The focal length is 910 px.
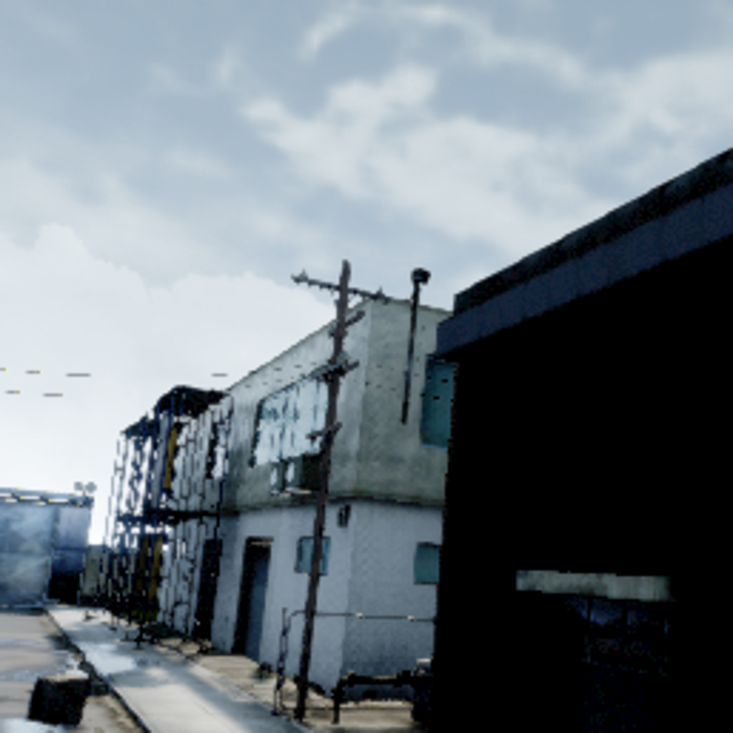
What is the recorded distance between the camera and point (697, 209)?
6.37 m

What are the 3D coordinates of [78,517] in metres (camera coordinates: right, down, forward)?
(-15.88, 8.71, 53.08)

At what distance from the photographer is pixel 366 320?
23501mm

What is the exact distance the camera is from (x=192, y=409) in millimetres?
36035

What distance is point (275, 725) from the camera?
18.0 meters

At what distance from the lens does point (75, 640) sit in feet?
107

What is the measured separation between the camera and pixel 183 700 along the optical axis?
20568 millimetres

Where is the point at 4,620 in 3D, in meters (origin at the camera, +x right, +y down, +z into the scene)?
(-15.74, 11.38, 41.79)

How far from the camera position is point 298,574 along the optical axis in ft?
84.6

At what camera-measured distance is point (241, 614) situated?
31.5 meters

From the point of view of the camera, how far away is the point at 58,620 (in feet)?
135
